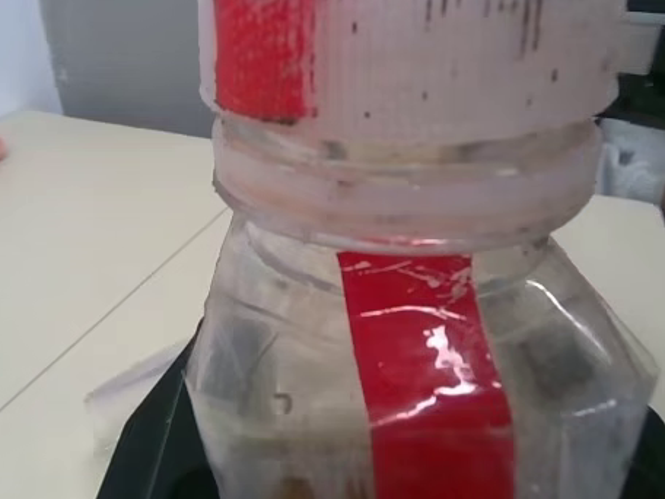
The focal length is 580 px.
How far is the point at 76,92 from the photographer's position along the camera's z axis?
80.1cm

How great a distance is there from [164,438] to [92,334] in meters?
0.344

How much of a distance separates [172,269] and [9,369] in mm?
137

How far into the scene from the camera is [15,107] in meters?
0.768

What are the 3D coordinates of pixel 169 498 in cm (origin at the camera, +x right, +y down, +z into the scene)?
(-1.6, 2.5, 5.7)

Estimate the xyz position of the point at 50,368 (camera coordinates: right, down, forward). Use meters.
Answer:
(-0.173, 0.073, 0.347)

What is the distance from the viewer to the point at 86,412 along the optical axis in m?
0.319

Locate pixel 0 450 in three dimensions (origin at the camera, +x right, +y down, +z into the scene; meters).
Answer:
(-0.175, 0.106, 0.296)

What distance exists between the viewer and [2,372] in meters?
0.344

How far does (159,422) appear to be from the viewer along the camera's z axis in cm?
6.5

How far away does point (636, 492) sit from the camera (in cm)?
6.3

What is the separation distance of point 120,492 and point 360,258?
1.38 inches

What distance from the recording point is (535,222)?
0.061 metres

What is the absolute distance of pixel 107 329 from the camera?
38.1 centimetres

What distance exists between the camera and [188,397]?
0.219 ft

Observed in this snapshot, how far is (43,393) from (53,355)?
33 millimetres
